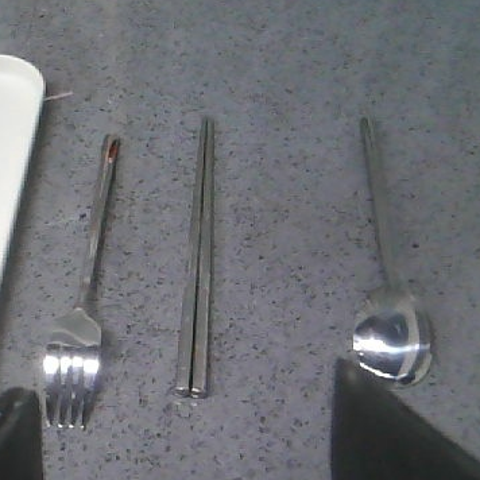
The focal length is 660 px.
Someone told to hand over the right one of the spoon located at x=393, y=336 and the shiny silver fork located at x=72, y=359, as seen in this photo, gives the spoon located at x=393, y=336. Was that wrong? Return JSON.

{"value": "no"}

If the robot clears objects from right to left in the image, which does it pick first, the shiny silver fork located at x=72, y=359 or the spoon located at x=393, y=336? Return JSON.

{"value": "the spoon"}

